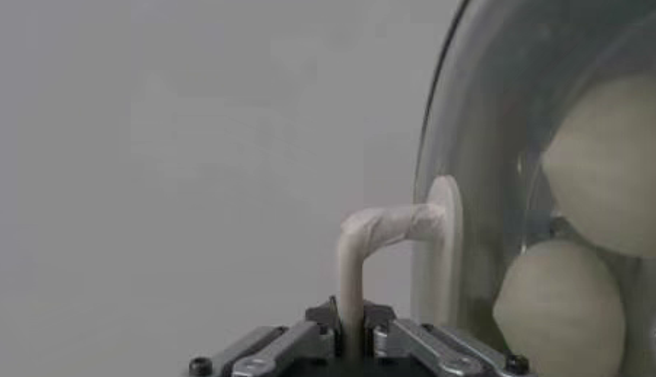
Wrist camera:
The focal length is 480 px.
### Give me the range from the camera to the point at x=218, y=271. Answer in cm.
~46.7 cm.

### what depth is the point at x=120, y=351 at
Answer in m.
~0.457 m.

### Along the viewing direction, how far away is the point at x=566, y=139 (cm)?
~23.5 cm.

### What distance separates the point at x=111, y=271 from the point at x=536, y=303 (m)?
~0.383 m.

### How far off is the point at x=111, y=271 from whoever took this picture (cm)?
~45.6 cm.

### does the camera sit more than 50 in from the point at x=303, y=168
No.

